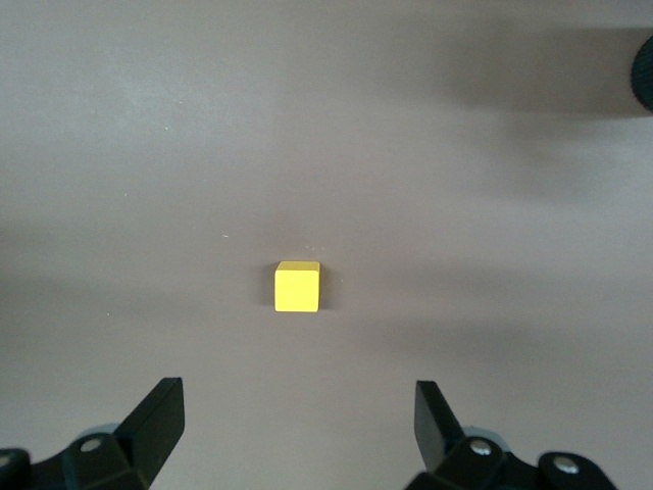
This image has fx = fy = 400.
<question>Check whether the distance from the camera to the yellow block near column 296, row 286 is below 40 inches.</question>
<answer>yes</answer>
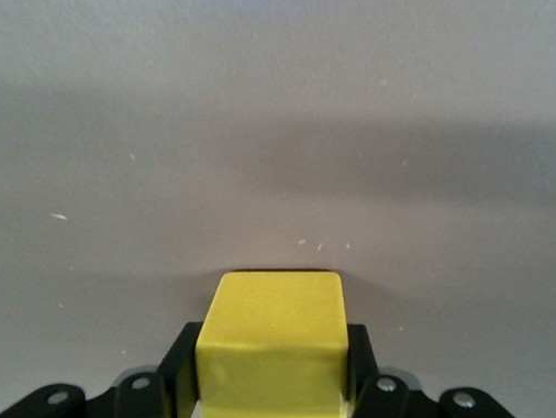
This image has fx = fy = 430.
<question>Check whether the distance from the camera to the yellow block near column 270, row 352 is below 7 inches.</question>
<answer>yes</answer>
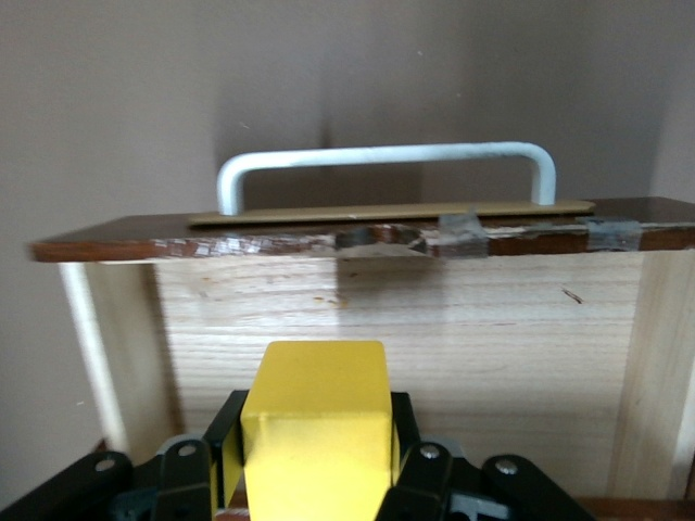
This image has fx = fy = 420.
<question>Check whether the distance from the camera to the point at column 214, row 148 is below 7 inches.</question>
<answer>no</answer>
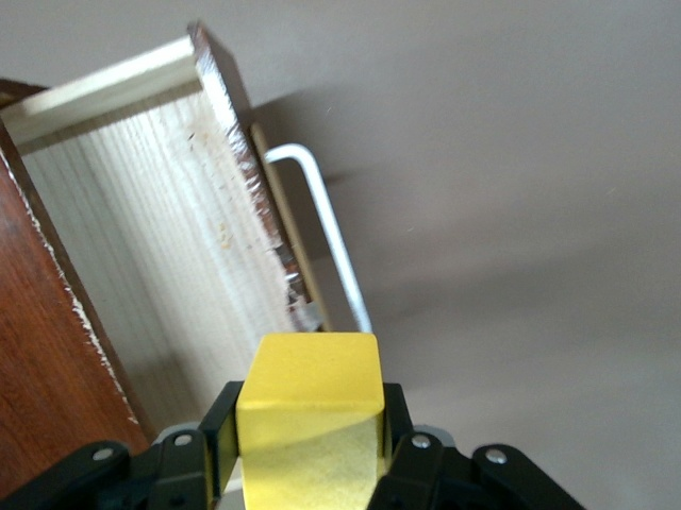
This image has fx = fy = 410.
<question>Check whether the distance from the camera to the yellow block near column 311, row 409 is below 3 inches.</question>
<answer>no</answer>
